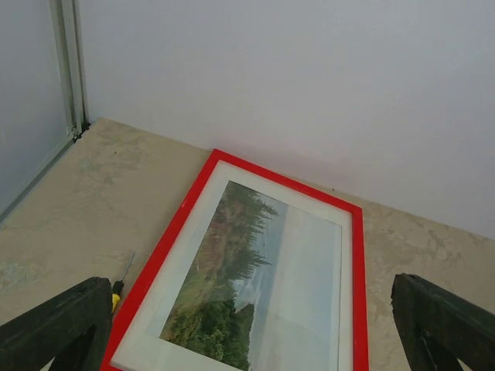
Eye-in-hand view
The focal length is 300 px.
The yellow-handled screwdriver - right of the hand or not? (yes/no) no
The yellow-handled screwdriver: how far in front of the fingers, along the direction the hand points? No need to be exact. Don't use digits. twenty-two centimetres
